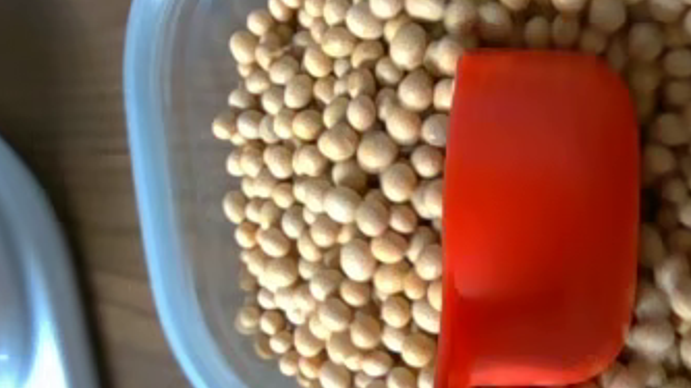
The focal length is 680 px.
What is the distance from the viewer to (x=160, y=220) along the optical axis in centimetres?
15.4

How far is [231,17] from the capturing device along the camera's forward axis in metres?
0.149

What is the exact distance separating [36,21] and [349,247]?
202 mm

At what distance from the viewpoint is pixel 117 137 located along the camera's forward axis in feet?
0.887

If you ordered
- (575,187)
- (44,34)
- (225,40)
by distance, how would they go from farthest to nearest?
(44,34), (225,40), (575,187)

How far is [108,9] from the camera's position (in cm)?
26.0

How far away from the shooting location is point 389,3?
132mm

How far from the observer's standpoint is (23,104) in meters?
0.300

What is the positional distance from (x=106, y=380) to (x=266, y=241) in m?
0.191

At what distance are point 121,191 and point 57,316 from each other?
60 millimetres

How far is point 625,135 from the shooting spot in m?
0.101

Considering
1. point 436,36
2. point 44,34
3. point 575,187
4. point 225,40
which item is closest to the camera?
point 575,187

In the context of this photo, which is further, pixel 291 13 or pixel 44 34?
pixel 44 34

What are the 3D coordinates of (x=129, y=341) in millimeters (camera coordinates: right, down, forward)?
(-90, 63, 292)

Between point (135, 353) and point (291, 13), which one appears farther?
point (135, 353)

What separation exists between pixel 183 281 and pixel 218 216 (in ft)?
0.054

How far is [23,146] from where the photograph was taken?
1.005 feet

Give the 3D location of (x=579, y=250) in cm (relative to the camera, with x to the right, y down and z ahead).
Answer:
(3.5, 0.8, 9.6)

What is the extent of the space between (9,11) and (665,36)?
267 mm

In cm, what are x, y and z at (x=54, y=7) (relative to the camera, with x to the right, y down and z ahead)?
(-10.9, -7.0, 27.7)

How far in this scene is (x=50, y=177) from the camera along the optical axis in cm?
30.0

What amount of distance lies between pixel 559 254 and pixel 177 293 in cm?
9.3
